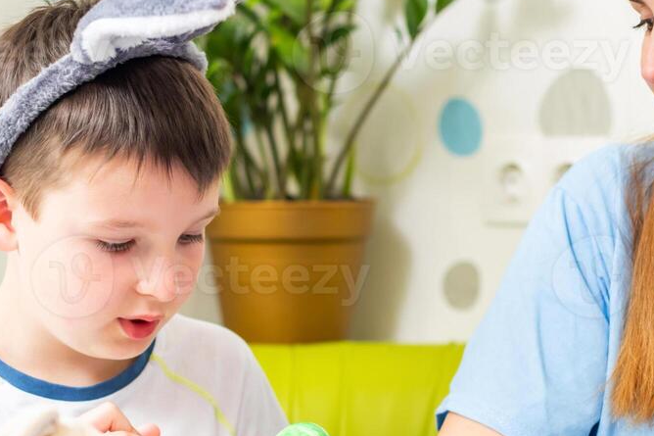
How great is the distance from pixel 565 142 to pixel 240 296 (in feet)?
1.94

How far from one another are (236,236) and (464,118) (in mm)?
432

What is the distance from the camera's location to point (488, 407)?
1.27 meters

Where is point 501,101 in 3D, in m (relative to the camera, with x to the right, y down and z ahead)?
(0.29, -0.19, 2.09)

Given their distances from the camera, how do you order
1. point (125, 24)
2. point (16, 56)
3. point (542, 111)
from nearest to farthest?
point (125, 24) < point (16, 56) < point (542, 111)

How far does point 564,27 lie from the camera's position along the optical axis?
2.02 metres

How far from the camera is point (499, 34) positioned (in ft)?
6.86

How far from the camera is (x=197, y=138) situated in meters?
1.24

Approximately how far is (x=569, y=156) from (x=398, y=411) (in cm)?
57

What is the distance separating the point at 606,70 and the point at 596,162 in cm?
62

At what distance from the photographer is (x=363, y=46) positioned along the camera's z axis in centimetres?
222

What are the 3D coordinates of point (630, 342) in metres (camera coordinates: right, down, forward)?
(0.31, 0.12, 1.25)

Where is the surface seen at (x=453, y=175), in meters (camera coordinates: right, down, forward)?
(0.22, -0.07, 2.15)

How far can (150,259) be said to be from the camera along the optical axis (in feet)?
3.96

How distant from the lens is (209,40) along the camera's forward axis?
77.7 inches

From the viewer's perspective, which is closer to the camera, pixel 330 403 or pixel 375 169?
pixel 330 403

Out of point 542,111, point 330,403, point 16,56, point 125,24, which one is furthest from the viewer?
point 542,111

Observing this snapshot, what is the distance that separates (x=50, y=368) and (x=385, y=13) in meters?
1.10

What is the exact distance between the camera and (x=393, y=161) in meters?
2.21

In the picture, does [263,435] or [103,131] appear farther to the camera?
[263,435]

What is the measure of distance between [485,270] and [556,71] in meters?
0.35

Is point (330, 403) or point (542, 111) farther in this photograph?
point (542, 111)

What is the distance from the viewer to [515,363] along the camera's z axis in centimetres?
129
